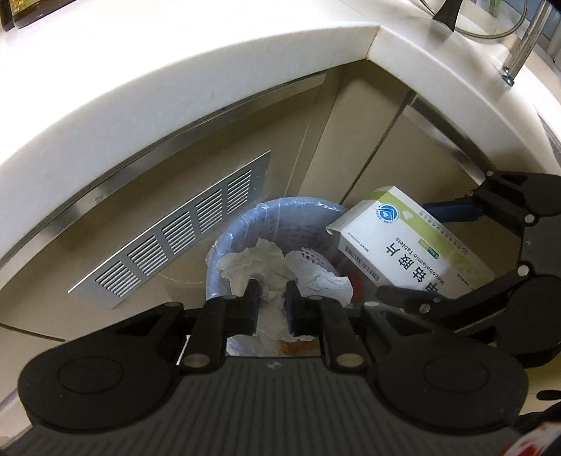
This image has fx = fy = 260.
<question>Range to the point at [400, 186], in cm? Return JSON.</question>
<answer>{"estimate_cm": 28.1}</answer>
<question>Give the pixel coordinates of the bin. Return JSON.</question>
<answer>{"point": [245, 224]}</answer>
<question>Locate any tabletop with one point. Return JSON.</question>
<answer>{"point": [175, 87]}</answer>
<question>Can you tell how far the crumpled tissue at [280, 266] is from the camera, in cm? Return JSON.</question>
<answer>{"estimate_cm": 15.8}</answer>
